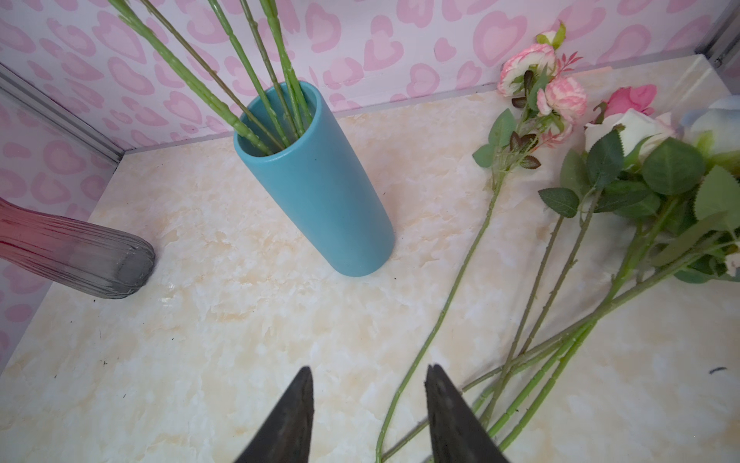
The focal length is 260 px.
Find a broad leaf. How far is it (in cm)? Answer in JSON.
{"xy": [605, 161], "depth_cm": 27.6}
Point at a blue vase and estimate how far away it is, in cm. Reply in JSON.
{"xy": [314, 179], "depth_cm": 18.7}
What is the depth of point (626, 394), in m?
0.237
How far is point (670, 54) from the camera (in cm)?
37.9
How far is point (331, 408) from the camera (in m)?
0.295
